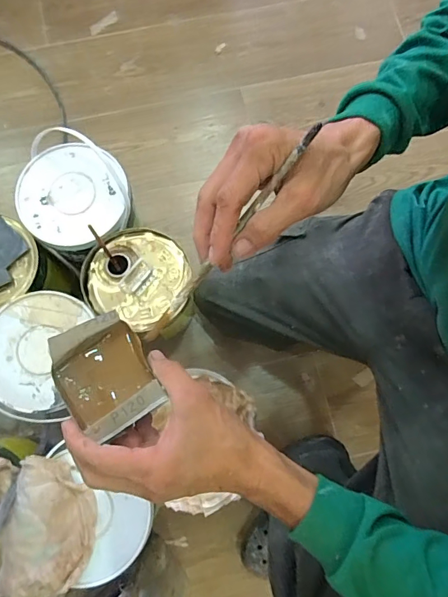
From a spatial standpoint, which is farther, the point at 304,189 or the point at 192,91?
the point at 192,91

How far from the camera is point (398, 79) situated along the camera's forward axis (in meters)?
0.334

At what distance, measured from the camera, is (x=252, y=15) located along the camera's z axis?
100.8cm

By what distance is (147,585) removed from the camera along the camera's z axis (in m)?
0.575

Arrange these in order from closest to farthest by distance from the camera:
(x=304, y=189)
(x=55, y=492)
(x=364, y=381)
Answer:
(x=304, y=189) < (x=55, y=492) < (x=364, y=381)

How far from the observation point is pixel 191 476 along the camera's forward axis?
0.974 feet

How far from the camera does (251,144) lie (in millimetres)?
278

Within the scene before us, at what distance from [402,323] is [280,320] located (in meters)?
0.202

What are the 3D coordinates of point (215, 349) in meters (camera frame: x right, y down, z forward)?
(-0.016, 0.100, 0.831)

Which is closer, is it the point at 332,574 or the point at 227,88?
the point at 332,574

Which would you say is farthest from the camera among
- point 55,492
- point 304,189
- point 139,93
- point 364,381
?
point 139,93

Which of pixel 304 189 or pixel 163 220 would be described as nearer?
pixel 304 189

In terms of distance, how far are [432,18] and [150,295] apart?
0.471 meters

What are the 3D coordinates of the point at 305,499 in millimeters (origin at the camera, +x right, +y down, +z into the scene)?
(59, 145, 305)

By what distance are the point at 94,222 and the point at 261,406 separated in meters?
0.453

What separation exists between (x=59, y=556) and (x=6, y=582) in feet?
0.225

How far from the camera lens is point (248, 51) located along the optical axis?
0.985 meters

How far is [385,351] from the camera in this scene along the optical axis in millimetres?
503

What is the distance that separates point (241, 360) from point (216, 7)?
2.746ft

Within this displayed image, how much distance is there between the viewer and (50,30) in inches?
38.66

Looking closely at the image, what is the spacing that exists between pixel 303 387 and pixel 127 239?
43.2 centimetres

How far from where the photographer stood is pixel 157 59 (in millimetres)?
973

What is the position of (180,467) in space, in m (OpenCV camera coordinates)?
(-0.030, 0.117, 0.293)
